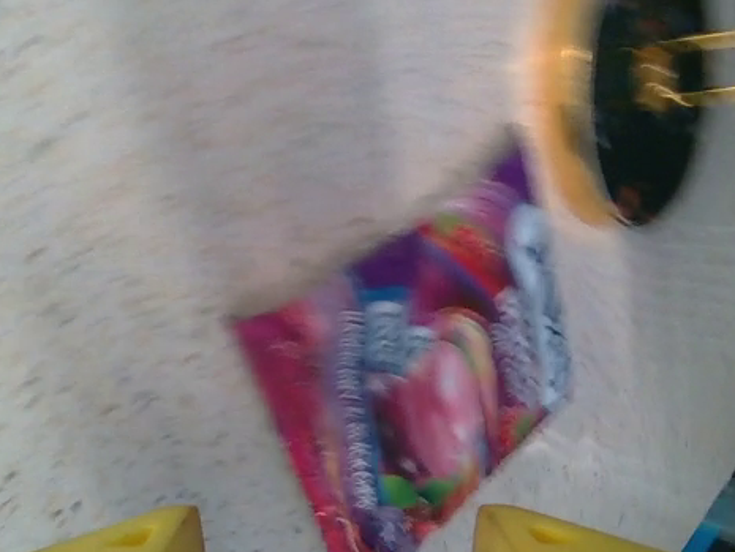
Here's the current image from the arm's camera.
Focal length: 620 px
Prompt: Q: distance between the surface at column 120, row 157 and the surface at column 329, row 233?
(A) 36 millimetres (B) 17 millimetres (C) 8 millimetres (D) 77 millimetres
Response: D

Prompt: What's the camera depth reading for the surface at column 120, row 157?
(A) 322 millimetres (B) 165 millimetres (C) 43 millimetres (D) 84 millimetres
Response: B

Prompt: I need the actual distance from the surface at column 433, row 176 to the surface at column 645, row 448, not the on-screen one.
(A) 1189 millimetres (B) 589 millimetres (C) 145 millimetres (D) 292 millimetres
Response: D

